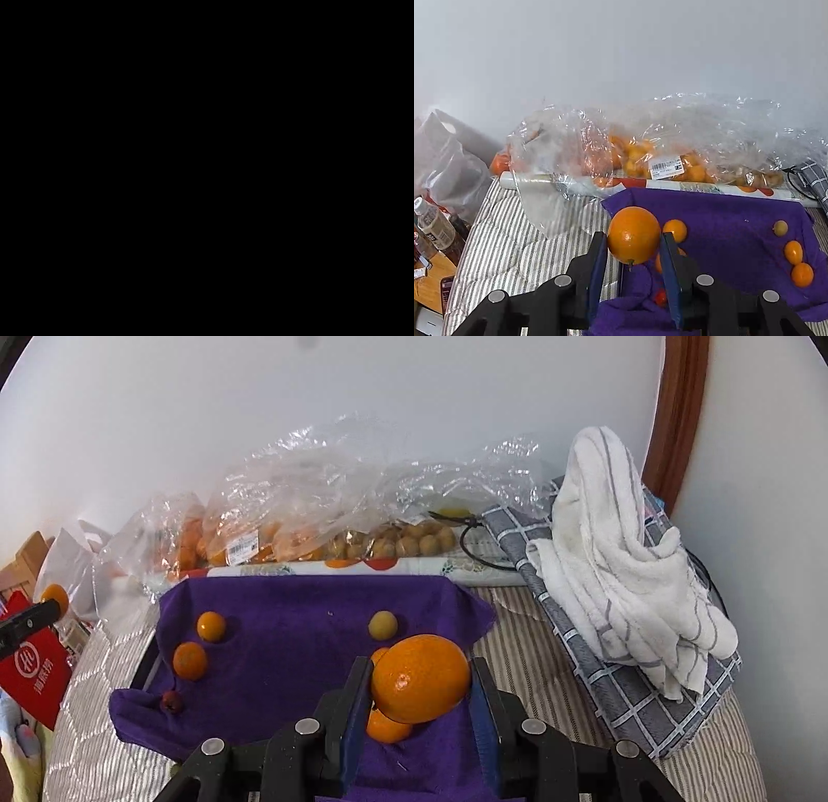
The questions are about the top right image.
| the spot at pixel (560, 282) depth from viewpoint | 7.4 centimeters |
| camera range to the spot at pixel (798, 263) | 23.4 centimeters |
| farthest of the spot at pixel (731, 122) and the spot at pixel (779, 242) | the spot at pixel (731, 122) |
